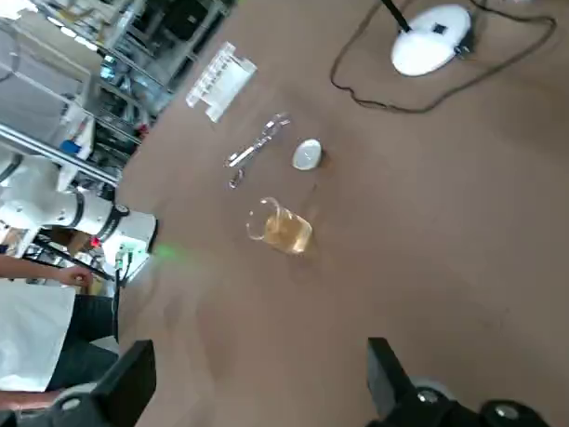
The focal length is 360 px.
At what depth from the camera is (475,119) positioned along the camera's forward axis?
0.527 m

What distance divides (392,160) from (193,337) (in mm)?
554

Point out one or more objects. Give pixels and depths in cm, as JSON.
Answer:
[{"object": "person", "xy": [31, 314], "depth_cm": 120.1}]

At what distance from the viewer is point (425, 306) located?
0.468 metres

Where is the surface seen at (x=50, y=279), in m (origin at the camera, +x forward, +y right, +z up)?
(1.334, -0.874, -0.247)

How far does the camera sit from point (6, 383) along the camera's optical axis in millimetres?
1132

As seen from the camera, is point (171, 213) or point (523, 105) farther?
point (171, 213)

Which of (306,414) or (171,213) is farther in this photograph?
(171,213)

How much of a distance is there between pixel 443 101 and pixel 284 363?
1.630 feet

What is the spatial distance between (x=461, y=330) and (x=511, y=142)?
25.6 centimetres

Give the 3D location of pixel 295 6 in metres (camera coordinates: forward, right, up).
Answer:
(1.102, 0.033, 0.638)

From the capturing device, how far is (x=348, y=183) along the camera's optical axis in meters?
0.651

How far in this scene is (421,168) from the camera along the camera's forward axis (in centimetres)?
55.7

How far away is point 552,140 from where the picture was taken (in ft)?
1.451

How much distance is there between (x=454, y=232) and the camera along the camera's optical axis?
1.578 feet

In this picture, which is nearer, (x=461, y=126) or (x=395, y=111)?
(x=461, y=126)

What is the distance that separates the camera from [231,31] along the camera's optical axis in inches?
55.47

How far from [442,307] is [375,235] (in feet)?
0.500
